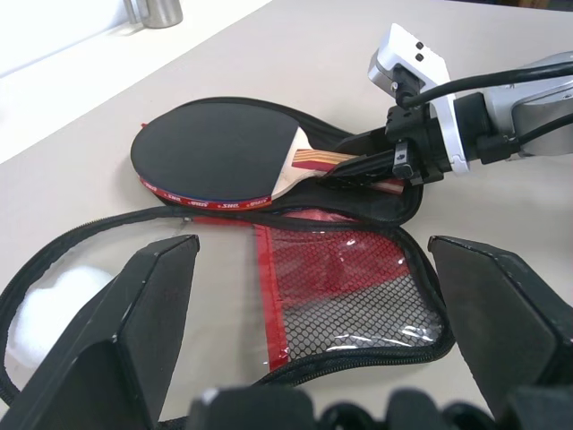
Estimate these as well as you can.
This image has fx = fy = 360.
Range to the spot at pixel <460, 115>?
0.236 metres.
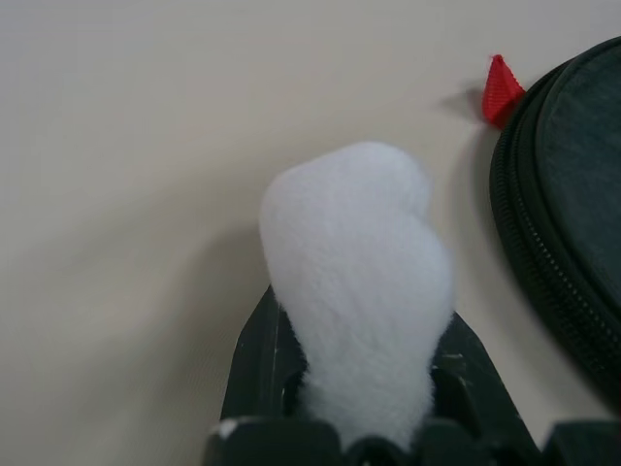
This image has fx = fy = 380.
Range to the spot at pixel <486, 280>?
0.122 metres.
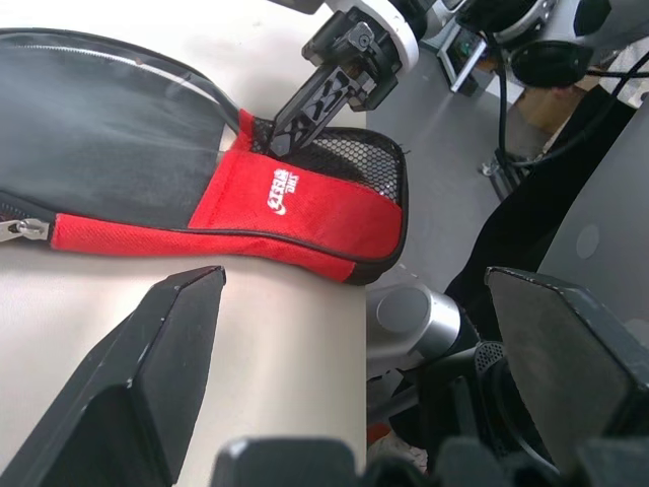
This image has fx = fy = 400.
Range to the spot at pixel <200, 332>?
0.083 metres.
